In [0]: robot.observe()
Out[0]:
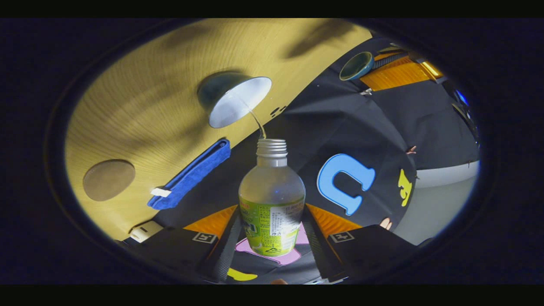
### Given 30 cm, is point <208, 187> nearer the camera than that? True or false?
false

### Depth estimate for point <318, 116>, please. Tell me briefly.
About 65.5 cm from the camera.

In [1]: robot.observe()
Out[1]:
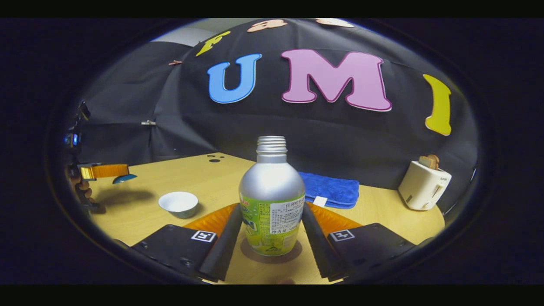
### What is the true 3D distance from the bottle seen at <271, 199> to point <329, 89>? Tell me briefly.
roughly 40.4 cm

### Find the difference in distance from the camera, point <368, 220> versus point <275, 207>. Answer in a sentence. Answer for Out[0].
Point <368, 220> is farther by 33.9 cm.

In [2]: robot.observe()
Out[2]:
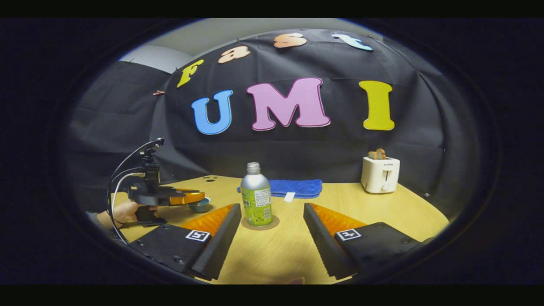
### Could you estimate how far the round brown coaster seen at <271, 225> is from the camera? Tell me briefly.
28.2 cm or so.

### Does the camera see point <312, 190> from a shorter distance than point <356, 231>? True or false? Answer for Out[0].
false

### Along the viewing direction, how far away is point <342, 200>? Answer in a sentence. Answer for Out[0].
I'd estimate 46.5 cm.

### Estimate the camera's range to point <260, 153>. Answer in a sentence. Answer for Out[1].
The camera is 11.7 cm from point <260, 153>.

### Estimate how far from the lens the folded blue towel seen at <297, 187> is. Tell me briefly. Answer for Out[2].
53.4 cm.

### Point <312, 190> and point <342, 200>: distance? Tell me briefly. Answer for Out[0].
Best guess: 15.6 cm.

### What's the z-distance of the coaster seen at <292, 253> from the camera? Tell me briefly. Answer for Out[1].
13.6 cm, roughly.

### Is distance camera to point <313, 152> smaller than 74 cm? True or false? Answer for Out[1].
true

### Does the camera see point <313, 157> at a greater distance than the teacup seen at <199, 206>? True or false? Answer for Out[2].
true

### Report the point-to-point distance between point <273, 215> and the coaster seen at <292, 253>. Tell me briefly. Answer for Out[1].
Roughly 12.2 cm.

